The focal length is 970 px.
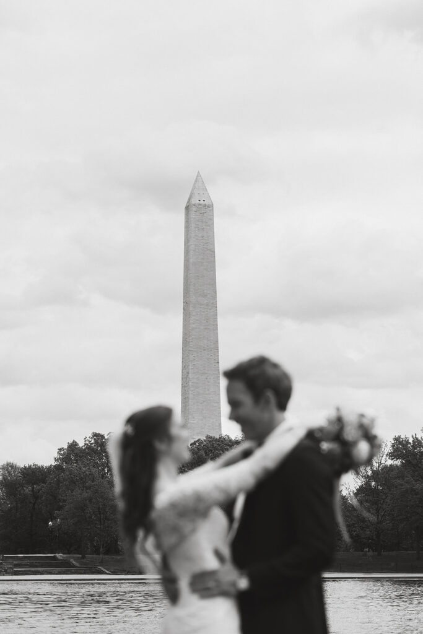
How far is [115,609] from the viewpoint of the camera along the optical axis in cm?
2389

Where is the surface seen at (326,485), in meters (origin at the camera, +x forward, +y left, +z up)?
(3.68, -0.43, -0.63)

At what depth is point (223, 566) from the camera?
12.4 feet

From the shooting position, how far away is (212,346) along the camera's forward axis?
69.4 meters

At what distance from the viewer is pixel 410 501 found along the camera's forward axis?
51594 mm

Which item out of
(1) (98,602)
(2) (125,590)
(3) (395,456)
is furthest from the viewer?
(3) (395,456)

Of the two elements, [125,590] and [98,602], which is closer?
[98,602]

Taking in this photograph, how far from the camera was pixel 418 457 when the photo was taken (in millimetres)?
59281

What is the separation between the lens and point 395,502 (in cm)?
5341

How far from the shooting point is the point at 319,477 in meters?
3.67

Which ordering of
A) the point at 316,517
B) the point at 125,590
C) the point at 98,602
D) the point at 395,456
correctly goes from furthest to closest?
the point at 395,456
the point at 125,590
the point at 98,602
the point at 316,517

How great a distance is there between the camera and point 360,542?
6994 centimetres

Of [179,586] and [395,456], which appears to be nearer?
[179,586]

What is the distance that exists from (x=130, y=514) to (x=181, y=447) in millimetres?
335

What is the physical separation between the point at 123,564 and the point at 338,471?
56061mm

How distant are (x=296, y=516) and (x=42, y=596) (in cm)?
2835

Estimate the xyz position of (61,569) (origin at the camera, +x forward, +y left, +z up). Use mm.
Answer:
(54531, 8385, -14119)

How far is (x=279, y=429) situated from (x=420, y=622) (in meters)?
16.8

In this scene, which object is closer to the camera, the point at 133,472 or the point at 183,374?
the point at 133,472

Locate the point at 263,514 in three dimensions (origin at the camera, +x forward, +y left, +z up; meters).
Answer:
(3.77, -0.20, -0.77)

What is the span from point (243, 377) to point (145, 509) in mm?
648

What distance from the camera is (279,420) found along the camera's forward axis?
156 inches

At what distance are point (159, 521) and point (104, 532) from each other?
2357 inches
